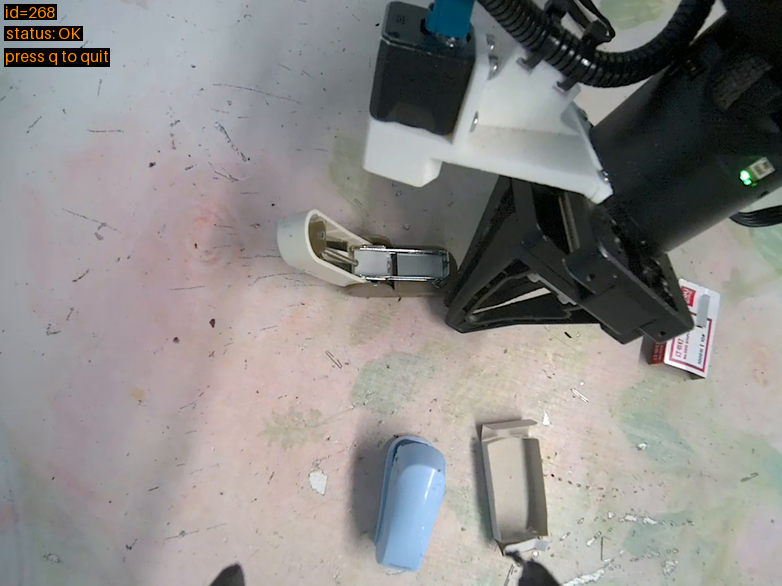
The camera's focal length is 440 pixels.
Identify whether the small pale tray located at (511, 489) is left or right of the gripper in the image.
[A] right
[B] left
[A] right

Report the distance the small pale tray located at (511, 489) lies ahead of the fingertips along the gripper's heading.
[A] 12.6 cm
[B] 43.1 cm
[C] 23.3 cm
[A] 12.6 cm

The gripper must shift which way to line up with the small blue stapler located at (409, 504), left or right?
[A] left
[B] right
[B] right

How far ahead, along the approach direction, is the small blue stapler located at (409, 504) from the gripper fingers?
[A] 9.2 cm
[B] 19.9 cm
[A] 9.2 cm

